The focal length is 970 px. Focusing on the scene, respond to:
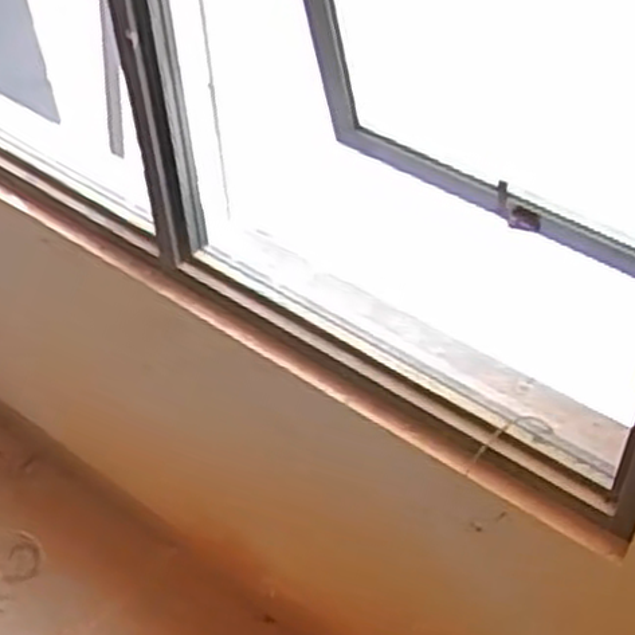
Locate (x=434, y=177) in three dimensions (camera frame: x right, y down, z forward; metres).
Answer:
(0.179, -0.208, 1.530)

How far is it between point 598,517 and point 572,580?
0.119 m

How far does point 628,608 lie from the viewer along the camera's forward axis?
1.161 meters

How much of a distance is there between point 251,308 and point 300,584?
719 mm

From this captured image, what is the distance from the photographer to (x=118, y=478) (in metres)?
2.185

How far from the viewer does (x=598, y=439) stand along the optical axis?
1299 mm

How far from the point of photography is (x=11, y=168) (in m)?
1.704

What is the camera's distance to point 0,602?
2051 mm

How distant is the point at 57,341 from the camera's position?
211.2 cm

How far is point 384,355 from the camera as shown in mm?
1347

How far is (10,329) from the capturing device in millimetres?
2182

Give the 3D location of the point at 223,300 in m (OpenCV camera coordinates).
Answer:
(-0.137, -0.022, 1.443)

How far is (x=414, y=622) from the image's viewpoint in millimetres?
1736

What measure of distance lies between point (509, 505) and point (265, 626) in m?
0.921

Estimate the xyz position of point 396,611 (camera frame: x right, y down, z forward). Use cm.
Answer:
(14.8, 54.7, 175.2)

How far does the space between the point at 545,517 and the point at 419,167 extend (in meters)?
0.608
